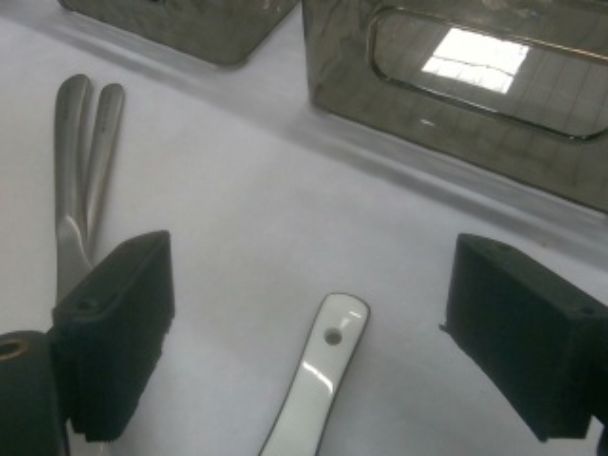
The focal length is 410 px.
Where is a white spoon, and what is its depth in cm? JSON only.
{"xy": [312, 379], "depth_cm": 14.1}
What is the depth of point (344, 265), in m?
0.162
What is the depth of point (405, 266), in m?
0.159
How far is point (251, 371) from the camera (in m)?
0.146
